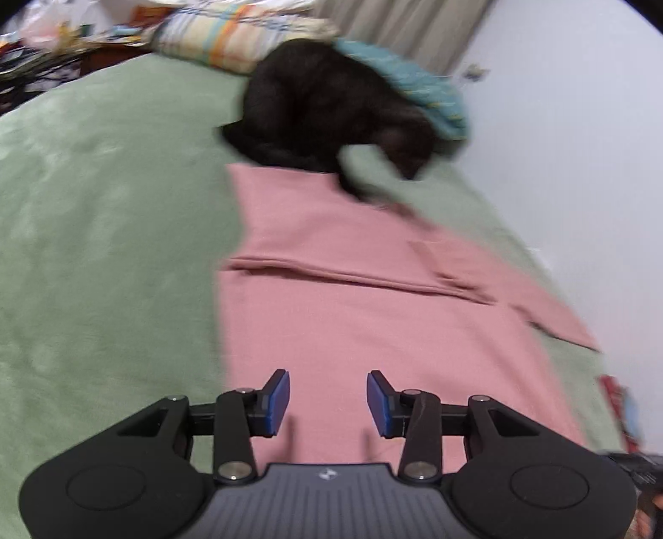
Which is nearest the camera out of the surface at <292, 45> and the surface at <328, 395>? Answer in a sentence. That would be the surface at <328, 395>.
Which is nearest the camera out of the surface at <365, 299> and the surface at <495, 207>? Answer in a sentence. That would be the surface at <365, 299>.
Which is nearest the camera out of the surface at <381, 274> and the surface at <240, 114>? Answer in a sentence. That would be the surface at <381, 274>.
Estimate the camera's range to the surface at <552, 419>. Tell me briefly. About 30.2 centimetres from the camera.
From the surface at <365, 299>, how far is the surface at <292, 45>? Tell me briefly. Just about 40.8 centimetres.
